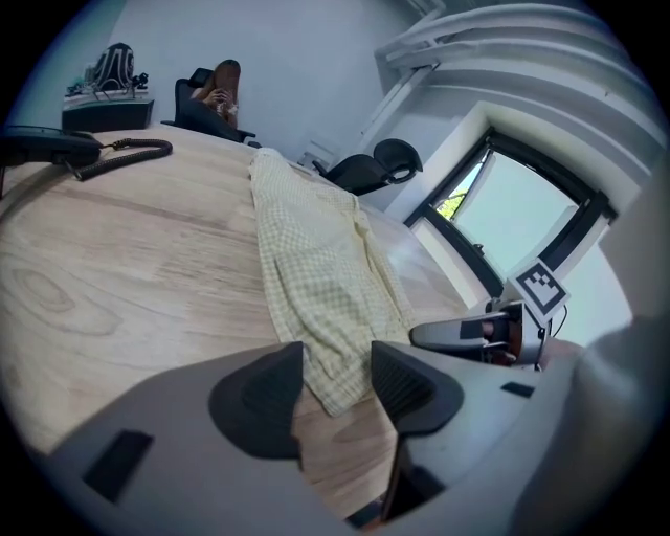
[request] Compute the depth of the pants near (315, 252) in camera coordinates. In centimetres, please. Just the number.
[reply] 15.8
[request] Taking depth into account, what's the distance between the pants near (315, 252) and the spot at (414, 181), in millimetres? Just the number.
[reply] 1123
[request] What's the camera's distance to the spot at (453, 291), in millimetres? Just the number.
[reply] 516
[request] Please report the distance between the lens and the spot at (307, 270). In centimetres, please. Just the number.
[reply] 13.5
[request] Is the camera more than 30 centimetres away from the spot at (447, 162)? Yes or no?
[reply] Yes.
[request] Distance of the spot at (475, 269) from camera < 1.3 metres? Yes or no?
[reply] Yes.
